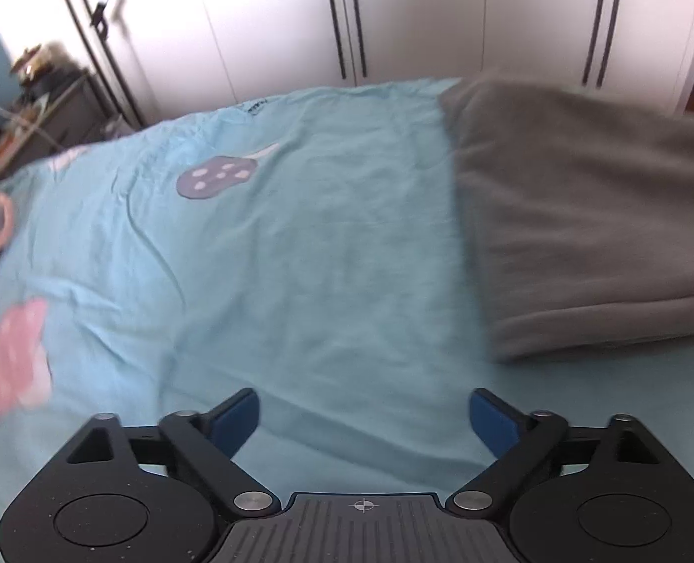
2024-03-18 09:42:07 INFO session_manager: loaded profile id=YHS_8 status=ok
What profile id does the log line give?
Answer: The profile id in the log line is YHS_8.
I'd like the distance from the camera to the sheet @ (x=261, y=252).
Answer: Approximately 0.309 m.
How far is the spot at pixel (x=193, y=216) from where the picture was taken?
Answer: Approximately 0.351 m.
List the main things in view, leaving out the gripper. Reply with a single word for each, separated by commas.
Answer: Bedsheet, blanket, cabinets
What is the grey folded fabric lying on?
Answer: On the light blue sheet
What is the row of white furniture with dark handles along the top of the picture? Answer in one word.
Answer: Wardrobe
